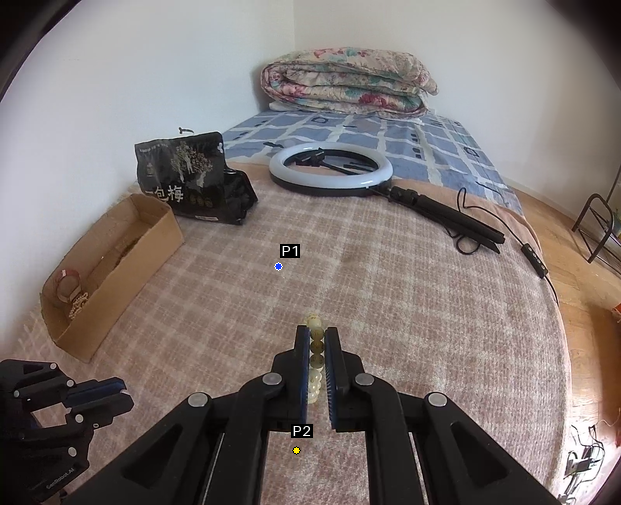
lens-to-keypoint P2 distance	16 centimetres
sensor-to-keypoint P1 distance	29 centimetres
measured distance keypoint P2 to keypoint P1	21 centimetres
